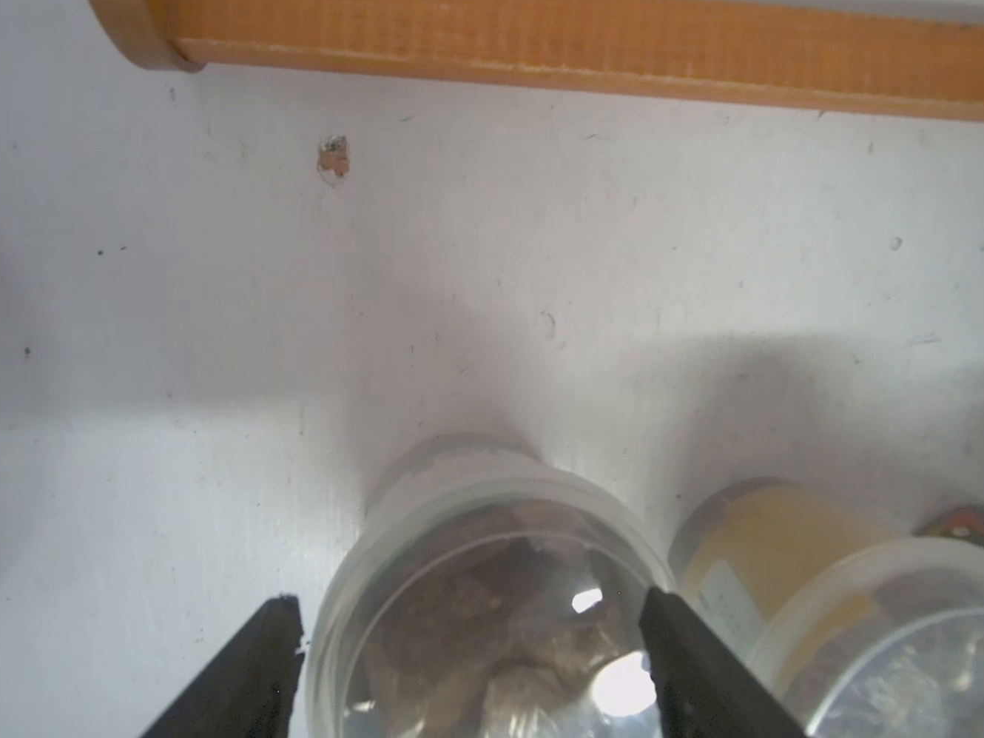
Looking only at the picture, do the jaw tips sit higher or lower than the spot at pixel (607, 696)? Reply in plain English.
In the picture, the jaw tips appear higher than the spot at pixel (607, 696).
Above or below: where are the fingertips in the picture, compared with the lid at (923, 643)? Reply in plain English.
In the picture, the fingertips are above the lid at (923, 643).
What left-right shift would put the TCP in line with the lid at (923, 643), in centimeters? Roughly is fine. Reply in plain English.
Laterally, the lid at (923, 643) lies away from the gripper tips by 10 cm to the right.
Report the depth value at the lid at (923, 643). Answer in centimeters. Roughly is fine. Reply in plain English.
The lid at (923, 643) is at a depth of 11 cm.
